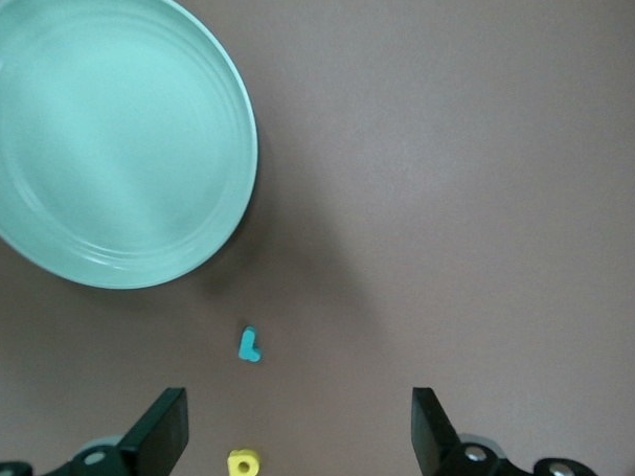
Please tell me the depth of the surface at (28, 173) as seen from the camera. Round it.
29 cm

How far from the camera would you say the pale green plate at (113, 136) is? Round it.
29 cm

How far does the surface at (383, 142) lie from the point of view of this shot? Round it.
29 cm

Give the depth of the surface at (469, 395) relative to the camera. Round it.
34 cm

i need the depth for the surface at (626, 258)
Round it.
31 cm

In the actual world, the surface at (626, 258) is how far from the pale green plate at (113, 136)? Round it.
40 cm

